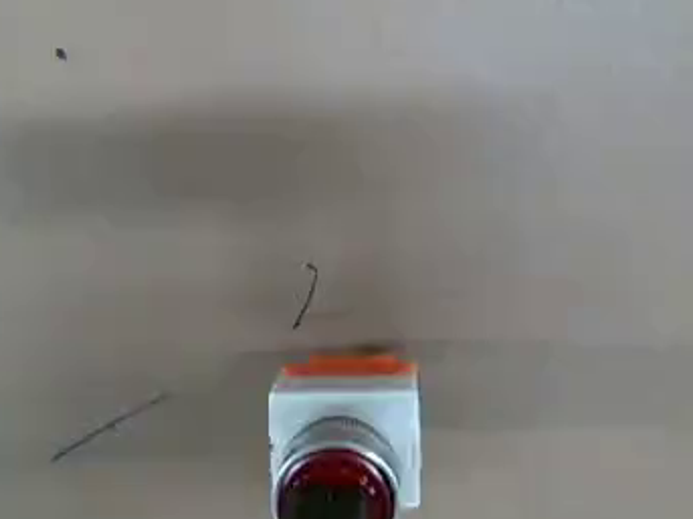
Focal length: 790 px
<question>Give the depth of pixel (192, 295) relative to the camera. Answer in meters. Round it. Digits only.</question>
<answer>0.24</answer>
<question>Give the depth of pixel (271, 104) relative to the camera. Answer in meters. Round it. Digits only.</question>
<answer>0.22</answer>
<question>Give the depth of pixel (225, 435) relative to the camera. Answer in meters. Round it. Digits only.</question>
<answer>0.25</answer>
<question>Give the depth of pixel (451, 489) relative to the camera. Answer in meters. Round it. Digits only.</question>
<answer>0.25</answer>
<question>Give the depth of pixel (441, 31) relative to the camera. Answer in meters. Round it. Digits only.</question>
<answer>0.22</answer>
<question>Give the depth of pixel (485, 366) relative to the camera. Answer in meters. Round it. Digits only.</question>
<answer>0.24</answer>
